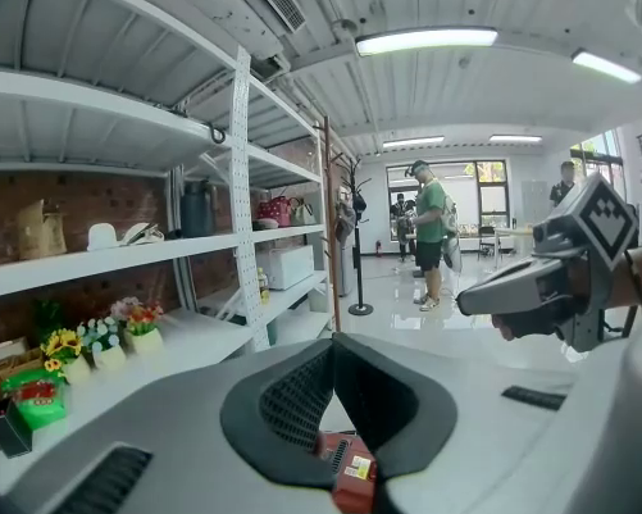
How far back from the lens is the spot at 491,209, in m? Approximately 4.324 m
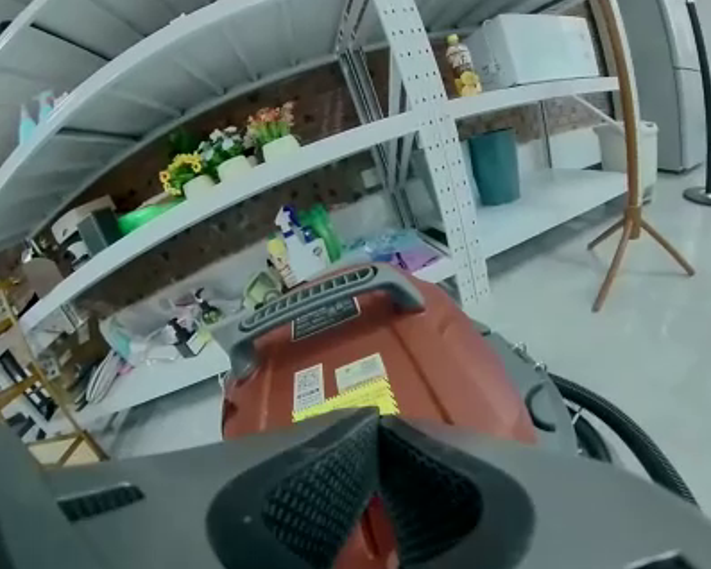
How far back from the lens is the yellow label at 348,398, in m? Approximately 0.155 m
